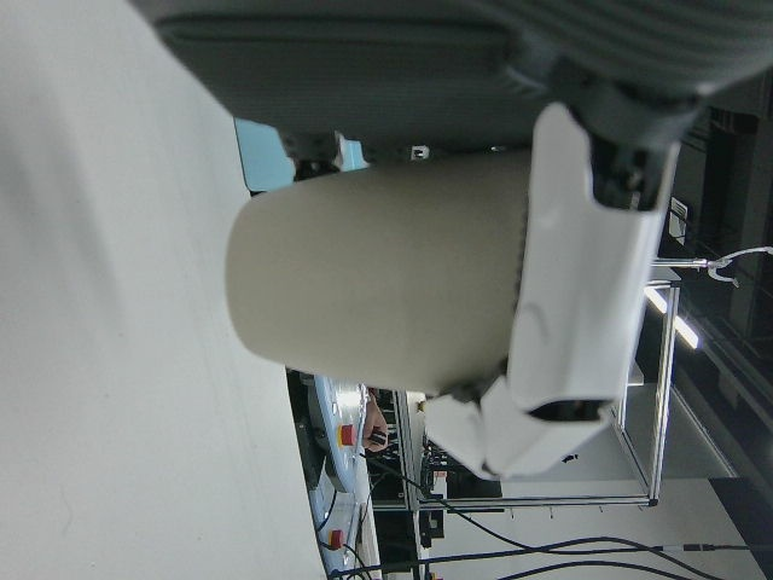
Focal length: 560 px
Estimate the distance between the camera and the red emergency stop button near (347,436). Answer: roughly 77 cm
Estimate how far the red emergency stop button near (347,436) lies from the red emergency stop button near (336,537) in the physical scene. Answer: roughly 26 cm
